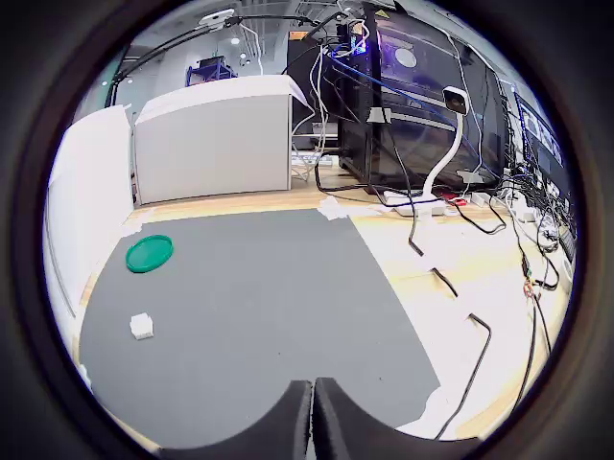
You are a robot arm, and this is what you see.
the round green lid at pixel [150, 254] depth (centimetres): 30
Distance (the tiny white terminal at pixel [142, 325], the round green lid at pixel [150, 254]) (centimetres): 14
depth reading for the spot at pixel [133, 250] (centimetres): 31
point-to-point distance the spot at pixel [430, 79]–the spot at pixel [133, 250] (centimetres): 62
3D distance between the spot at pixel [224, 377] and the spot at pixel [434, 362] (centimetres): 17
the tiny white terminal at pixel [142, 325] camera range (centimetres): 19
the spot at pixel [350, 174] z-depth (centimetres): 60
